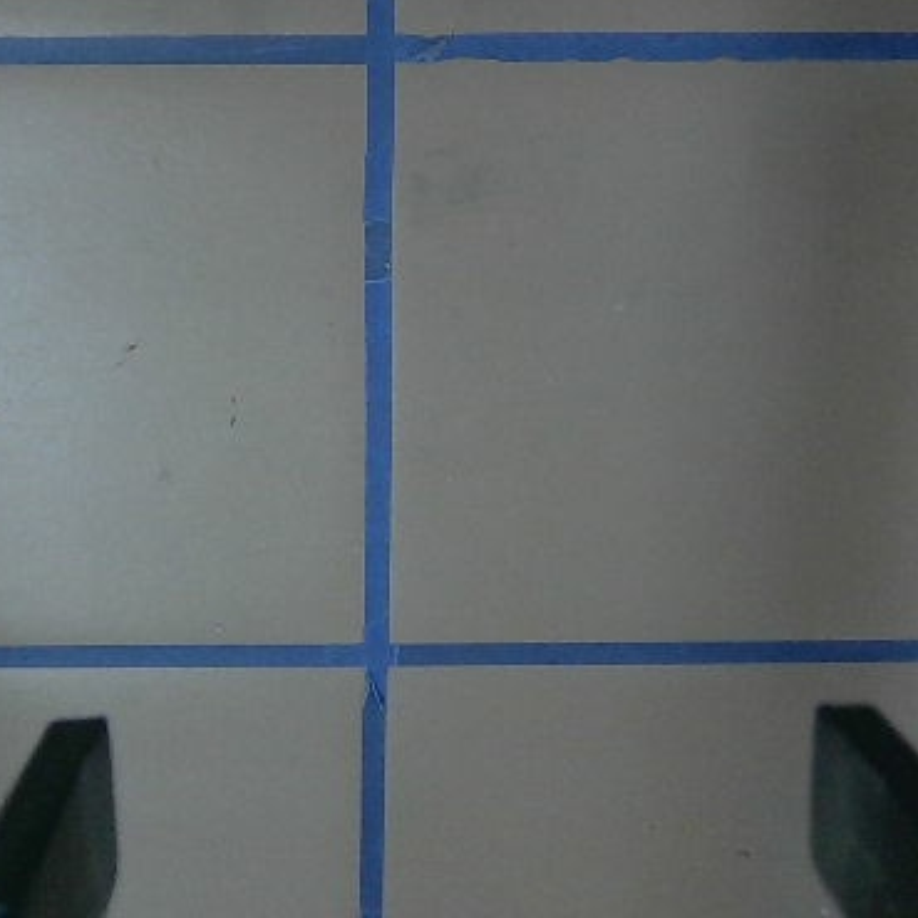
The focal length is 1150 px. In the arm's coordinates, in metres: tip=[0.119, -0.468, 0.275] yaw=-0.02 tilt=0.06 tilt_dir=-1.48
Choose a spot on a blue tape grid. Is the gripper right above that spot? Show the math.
Blue tape grid: at (378, 48)
Where the gripper would land: (397, 345)
Offset right in the picture ≈ -0.004 m
Offset up in the picture ≈ 0.110 m
Picture right, in the arm's axes = (cos(yaw), sin(yaw)) = (cos(-0.02), sin(-0.02)) = (1.000, -0.020)
Picture up, in the arm's axes = (-sin(yaw), cos(yaw)) = (0.020, 1.000)
Move = offset right * picture right + offset up * picture up = -0.004 * (1.000, -0.020) + 0.110 * (0.020, 1.000) = (-0.002, 0.110) m
Target = tip + move = (0.119, -0.468) + (-0.002, 0.110) = (0.117, -0.358) m
Length of the move = sqrt((-0.002)^2 + 0.110^2) = 0.110 m
Lined up (within 0.02 m)? 0.110 >= 0.02, so no
